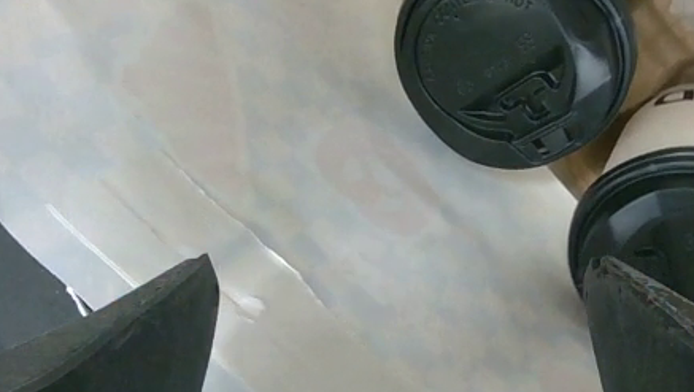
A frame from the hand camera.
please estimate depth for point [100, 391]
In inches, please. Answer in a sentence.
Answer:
From the viewpoint of this photo, point [100, 391] is 4 inches away.
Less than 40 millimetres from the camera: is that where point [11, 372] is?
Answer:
no
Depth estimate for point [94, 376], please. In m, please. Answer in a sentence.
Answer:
The distance from the camera to point [94, 376] is 0.09 metres.
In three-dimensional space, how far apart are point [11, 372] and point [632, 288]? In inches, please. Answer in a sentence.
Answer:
The real-world distance between point [11, 372] and point [632, 288] is approximately 4 inches.
